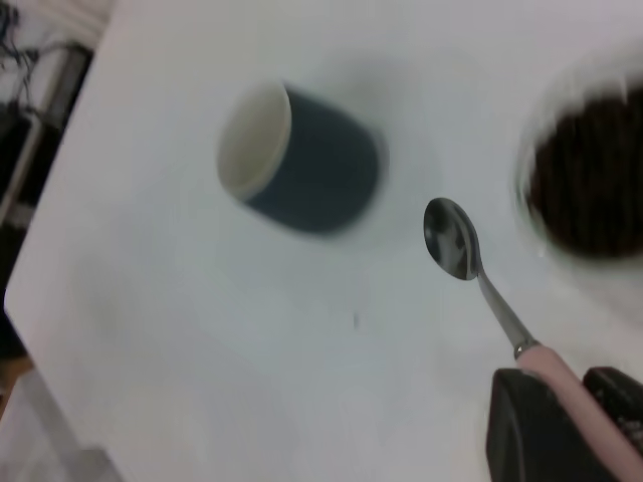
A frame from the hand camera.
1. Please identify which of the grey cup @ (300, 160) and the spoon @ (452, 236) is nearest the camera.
spoon
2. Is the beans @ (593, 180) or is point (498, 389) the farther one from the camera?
beans @ (593, 180)
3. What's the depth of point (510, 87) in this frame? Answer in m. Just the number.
0.37
